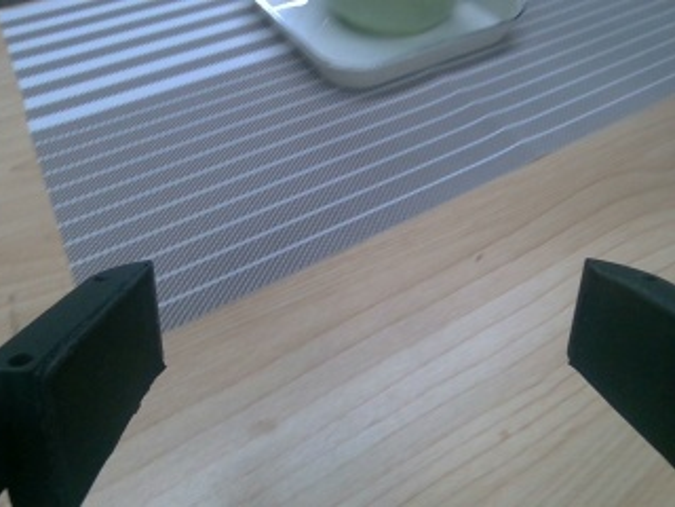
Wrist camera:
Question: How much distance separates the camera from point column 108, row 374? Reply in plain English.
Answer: The photo places point column 108, row 374 at a depth of 7.2 cm.

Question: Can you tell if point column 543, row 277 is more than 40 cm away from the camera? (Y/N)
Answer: N

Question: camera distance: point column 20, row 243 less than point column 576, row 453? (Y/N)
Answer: N

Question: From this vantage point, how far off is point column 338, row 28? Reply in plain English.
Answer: By my estimate, point column 338, row 28 is 30.3 cm from the camera.

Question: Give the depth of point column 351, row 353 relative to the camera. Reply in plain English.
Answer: Point column 351, row 353 is at a depth of 17.5 cm.

